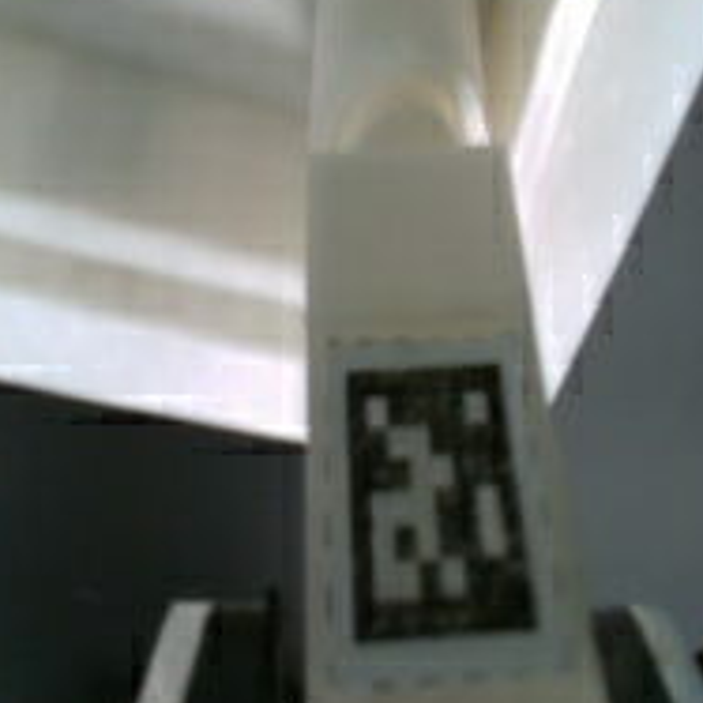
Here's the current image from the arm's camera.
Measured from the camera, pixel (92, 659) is 30.0cm away.
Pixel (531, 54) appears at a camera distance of 9.6cm.
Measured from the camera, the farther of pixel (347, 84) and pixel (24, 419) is pixel (24, 419).
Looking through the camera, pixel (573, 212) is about 10.9cm away.
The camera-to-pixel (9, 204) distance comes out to 11.5cm.
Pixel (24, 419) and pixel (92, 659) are 12.4cm apart.
